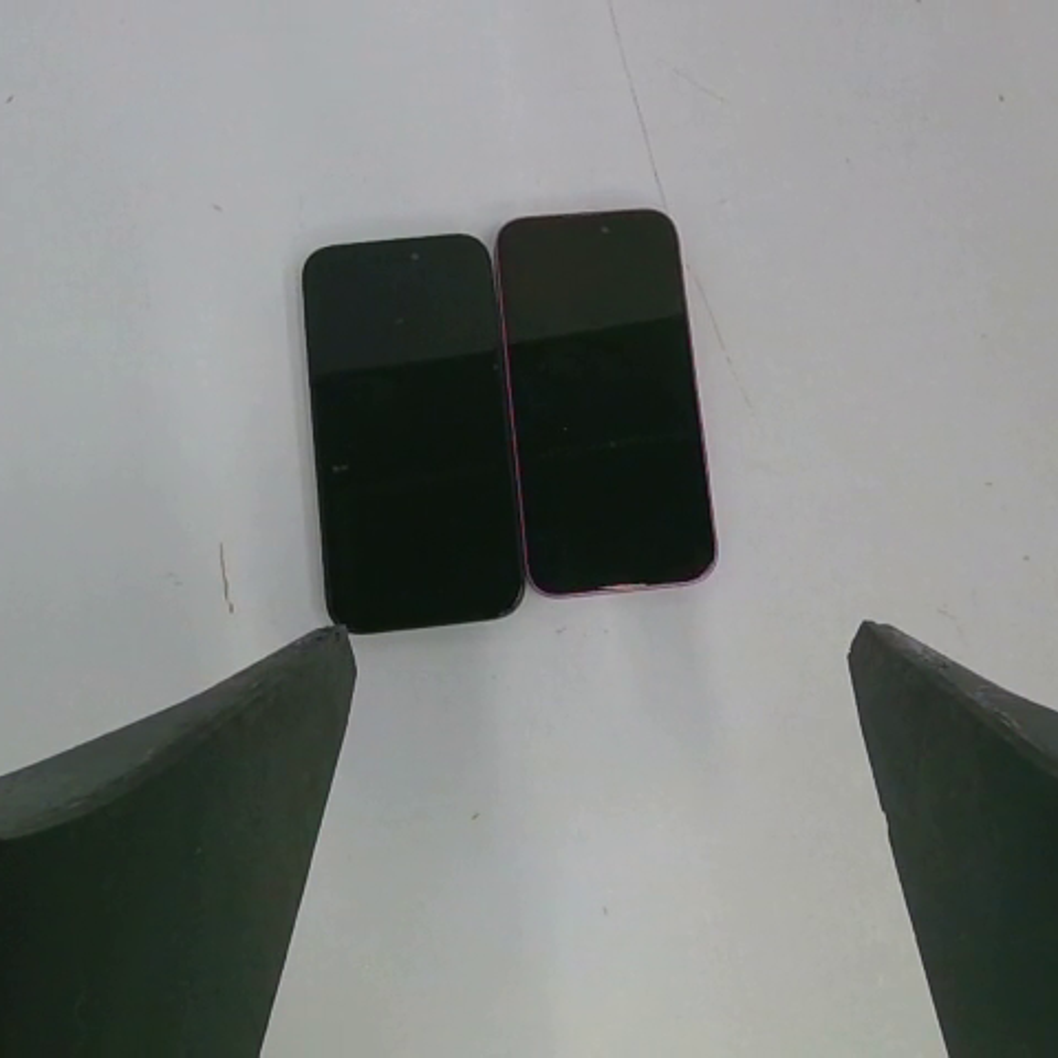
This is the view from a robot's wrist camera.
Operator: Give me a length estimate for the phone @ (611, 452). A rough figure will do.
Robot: about 15 cm
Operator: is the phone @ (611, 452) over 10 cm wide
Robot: no
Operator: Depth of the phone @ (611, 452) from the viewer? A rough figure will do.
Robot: about 33 cm
